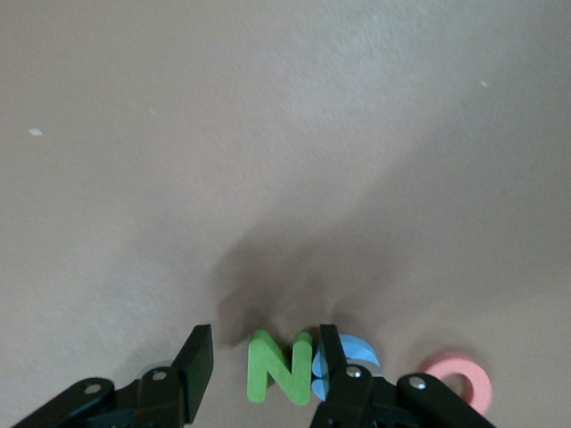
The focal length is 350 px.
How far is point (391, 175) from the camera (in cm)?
15.6
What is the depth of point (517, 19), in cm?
14.7
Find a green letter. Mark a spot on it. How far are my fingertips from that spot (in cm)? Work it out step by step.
Where the fingertips would meet: pixel (264, 341), depth ≈ 16.4 cm
Green letter: pixel (266, 360), depth ≈ 15.8 cm
Forward = object depth - fingertip depth = 15.8 - 16.4 = -0.6 cm
Right of the fingertips ≈ 0.1 cm
Down from the fingertips ≈ 0.7 cm
Straight-line distance = √(forward² + right² + down²) = √((-0.6)² + 0.1² + 0.7²) = 0.9 cm
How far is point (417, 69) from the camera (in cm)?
15.1
